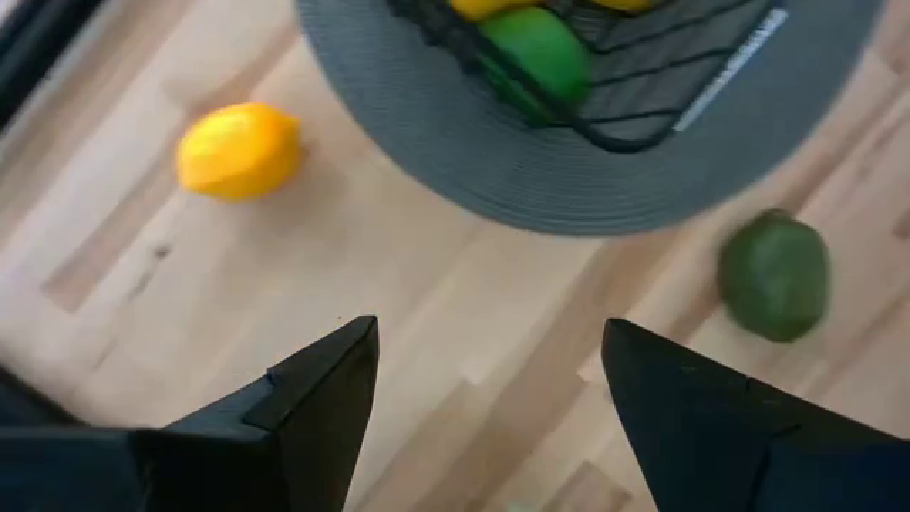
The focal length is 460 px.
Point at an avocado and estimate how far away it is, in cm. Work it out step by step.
Location: (774, 275)
Edges: (773, 209), (773, 342)
Size in the image = 342 − 209 = 133 px
Actual size ≈ 7.8 cm
Depth = focal length × actual size ÷ size in the image = 460 × 7.8 ÷ 133 = 27.0 cm
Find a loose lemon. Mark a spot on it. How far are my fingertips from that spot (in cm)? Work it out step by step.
Where the fingertips would meet: pixel (501, 341), depth ≈ 11.0 cm
Loose lemon: pixel (239, 150), depth ≈ 23.7 cm
Forward = object depth − fingertip depth = 23.7 − 11.0 = 12.7 cm
Right of the fingertips ≈ -12.3 cm
Down from the fingertips ≈ -7.6 cm
Total distance = √(forward² + right² + down²) = √(12.7² + (-12.3)² + (-7.6)²) = 19.2 cm
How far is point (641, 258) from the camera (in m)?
0.294
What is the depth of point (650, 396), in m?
0.086
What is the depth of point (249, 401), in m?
0.065
